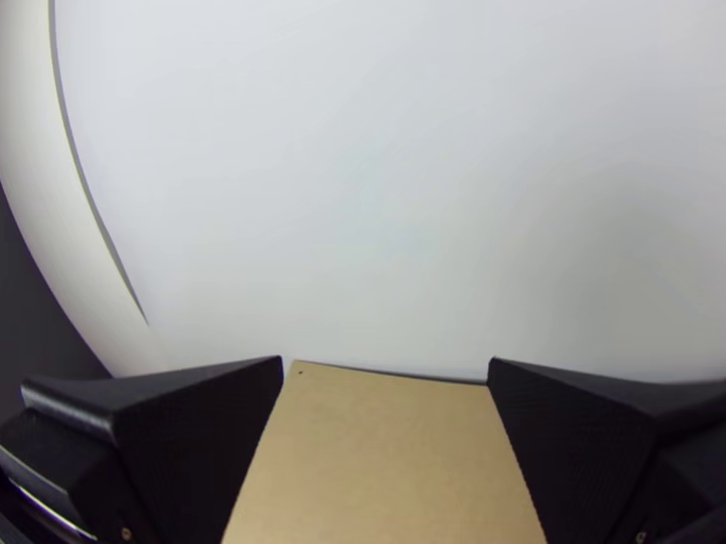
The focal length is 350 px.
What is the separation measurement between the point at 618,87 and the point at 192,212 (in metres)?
0.595

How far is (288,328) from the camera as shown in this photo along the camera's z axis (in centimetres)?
60.7

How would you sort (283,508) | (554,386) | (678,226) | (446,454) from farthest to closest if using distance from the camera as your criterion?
(446,454) → (283,508) → (678,226) → (554,386)

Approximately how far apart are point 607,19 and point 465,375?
1.949ft

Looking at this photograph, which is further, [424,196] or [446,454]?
[446,454]

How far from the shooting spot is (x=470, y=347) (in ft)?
1.793

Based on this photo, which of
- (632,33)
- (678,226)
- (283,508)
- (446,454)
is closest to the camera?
(632,33)

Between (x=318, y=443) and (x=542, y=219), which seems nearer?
(x=542, y=219)

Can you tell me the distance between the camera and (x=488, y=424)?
20.27 inches

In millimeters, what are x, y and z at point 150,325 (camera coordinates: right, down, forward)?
(-520, 129, 732)

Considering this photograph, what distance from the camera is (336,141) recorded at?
38.2 centimetres

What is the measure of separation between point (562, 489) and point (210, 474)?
0.260 ft

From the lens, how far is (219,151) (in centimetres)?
41.7

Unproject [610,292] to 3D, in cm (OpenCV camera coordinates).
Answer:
(36.8, 3.0, 42.6)

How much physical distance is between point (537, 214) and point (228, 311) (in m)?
0.539

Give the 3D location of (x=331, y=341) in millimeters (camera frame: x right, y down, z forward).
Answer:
(-56, 120, 601)

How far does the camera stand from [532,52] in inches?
10.69

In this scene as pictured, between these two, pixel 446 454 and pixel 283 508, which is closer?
pixel 283 508

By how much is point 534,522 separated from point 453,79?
0.594 meters

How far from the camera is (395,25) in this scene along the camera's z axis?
0.289 metres

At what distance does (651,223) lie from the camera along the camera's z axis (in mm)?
344

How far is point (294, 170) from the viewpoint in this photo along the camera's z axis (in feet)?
1.363

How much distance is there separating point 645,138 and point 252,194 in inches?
19.96
